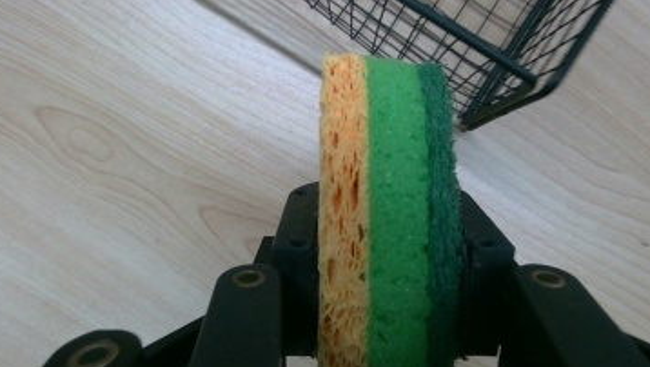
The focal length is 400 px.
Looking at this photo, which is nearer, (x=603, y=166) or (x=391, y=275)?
(x=391, y=275)

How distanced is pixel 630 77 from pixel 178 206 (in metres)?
0.237

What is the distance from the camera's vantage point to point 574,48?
0.119 meters

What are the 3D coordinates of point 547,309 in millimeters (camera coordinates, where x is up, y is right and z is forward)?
(-20, 36, 62)

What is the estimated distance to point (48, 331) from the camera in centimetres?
20.4

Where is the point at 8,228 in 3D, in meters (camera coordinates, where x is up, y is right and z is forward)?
(-0.023, -0.161, 0.206)

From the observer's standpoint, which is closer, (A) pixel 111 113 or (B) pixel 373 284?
(B) pixel 373 284

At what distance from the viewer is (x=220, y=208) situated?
0.201m

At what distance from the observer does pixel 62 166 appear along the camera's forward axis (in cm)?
20.6

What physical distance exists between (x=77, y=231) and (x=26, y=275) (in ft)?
0.112

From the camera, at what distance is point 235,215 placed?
0.657 feet

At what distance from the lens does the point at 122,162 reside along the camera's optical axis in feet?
0.669

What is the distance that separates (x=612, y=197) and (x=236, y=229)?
0.189m

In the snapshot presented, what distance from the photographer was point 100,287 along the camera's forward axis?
7.99 inches

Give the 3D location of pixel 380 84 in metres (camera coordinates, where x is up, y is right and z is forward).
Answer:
(0.018, 0.010, 0.072)

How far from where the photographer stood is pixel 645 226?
0.189 m

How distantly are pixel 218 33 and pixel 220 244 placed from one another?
10.6 cm

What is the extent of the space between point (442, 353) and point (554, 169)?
163mm

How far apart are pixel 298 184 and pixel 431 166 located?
136 mm

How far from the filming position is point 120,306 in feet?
0.664

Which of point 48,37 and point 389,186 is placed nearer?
point 389,186
